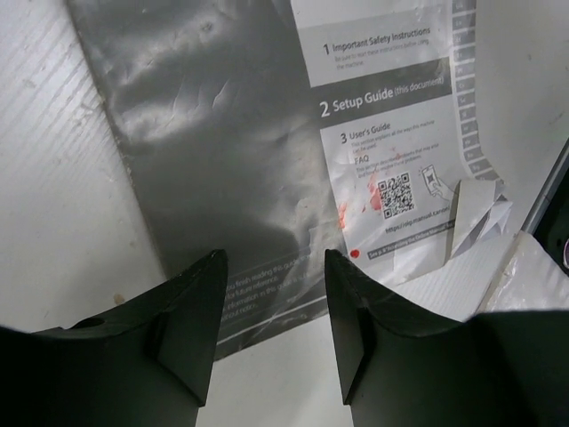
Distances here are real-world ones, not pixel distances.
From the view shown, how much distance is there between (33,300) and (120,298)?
0.031m

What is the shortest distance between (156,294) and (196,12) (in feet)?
0.380

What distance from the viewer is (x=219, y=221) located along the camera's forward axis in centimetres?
15.2

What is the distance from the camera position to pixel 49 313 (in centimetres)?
13.6

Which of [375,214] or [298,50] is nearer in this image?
[298,50]

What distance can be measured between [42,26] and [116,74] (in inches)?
1.07

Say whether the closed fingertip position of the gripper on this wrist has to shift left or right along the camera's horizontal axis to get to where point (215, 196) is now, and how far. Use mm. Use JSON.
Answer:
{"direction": "left", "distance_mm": 25}

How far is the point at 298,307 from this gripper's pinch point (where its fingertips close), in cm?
3.4

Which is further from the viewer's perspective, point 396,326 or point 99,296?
point 99,296

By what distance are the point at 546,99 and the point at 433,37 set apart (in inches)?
5.01

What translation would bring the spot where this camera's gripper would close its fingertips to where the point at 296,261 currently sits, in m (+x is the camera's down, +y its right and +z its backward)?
(0.004, 0.010, -0.016)

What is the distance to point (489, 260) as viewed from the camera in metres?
0.239

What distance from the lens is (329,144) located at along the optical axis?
16.4 centimetres

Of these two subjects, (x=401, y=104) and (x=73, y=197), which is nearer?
(x=73, y=197)

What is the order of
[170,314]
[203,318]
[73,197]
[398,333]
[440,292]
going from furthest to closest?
[440,292] > [73,197] > [203,318] > [170,314] > [398,333]

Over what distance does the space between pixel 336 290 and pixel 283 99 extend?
0.089 metres

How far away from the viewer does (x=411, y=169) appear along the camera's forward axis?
18.1cm

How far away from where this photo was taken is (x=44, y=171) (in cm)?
13.0

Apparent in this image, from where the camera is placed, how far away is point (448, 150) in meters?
0.188

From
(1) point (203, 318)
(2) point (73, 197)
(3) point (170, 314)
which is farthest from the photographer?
(2) point (73, 197)

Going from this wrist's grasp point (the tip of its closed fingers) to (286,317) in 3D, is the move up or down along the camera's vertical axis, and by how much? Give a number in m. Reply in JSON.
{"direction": "down", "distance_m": 0.031}

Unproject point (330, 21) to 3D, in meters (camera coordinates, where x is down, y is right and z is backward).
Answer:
(-0.089, 0.020, -0.156)

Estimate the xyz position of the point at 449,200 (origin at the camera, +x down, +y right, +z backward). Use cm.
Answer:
(-1.0, 8.8, -18.8)

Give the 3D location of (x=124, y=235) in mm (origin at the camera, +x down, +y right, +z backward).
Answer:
(7, -68, -144)

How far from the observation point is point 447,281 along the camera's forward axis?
0.736ft

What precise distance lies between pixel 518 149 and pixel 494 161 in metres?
0.025

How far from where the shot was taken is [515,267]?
0.811 ft
